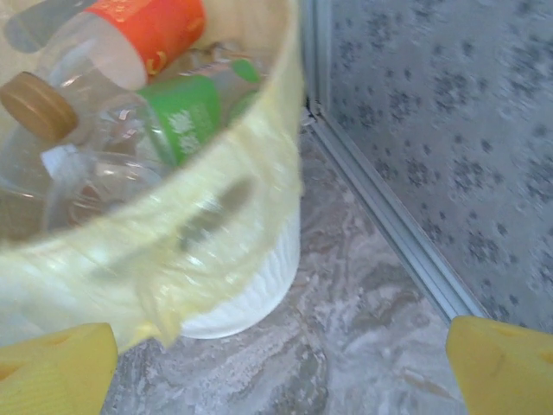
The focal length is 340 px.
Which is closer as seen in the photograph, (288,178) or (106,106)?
(288,178)

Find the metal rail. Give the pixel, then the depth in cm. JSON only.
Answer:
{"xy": [389, 216], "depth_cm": 44.6}

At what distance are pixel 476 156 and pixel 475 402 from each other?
0.283m

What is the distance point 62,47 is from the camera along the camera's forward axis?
0.219m

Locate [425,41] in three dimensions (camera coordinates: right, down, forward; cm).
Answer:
(13.7, -15.4, 30.9)

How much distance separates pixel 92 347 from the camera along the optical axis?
84mm

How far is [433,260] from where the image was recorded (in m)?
0.417

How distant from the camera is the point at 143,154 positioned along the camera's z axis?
0.621 feet

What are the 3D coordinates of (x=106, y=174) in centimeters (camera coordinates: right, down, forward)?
(-9.1, -1.8, 17.9)

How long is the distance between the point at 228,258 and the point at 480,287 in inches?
13.64

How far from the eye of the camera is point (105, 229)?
12.5 centimetres

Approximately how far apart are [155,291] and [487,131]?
29.0cm

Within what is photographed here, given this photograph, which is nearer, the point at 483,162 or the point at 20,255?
the point at 20,255

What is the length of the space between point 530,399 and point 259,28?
0.242 m

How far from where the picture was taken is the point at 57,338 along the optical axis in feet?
0.267

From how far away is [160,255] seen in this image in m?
0.145

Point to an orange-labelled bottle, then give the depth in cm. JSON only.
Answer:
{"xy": [147, 26], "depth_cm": 23.1}

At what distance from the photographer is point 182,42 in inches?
10.26

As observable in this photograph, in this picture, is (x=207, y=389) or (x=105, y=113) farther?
(x=207, y=389)
